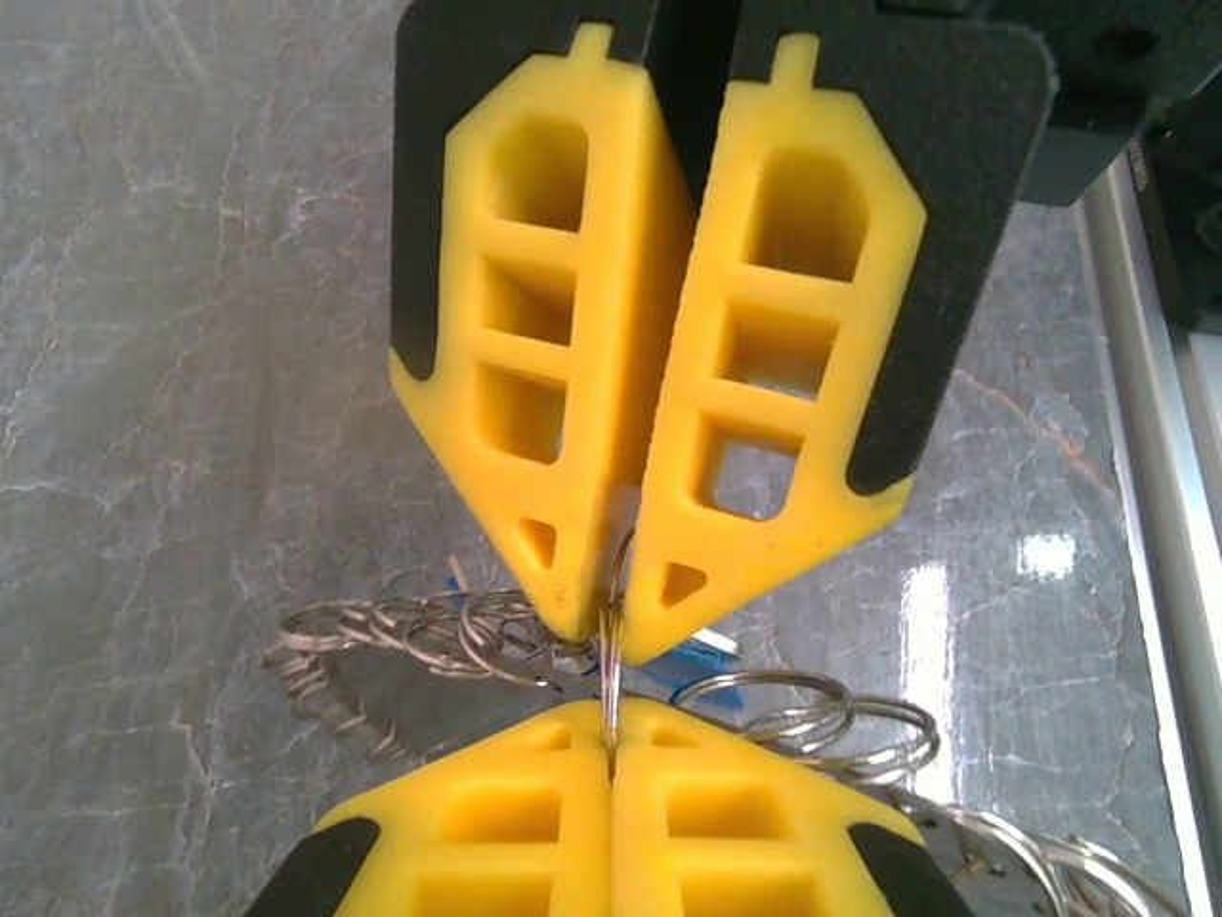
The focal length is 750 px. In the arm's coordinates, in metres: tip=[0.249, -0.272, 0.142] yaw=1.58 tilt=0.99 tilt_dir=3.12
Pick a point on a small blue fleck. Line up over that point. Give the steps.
Small blue fleck: pixel (451, 583)
Going straight down, the gripper lands at: (595, 831)
Offset right in the picture ≈ -0.046 m
Offset up in the picture ≈ 0.071 m
Picture right, in the arm's axes = (cos(yaw), sin(yaw)) = (cos(1.58), sin(1.58)) = (-0.009, 1.000)
Picture up, in the arm's axes = (-sin(yaw), cos(yaw)) = (-1.000, -0.009)
Move = offset right × picture right + offset up × picture up = -0.046 × (-0.009, 1.000) + 0.071 × (-1.000, -0.009) = (-0.071, -0.047) m
Target = tip + move = (0.249, -0.272) + (-0.071, -0.047) = (0.178, -0.319) m
Distance to move = √((-0.071)² + (-0.047)²) = 0.085 m
Lined up before the move (within 0.02 m)? 0.085 ≥ 0.02, so no
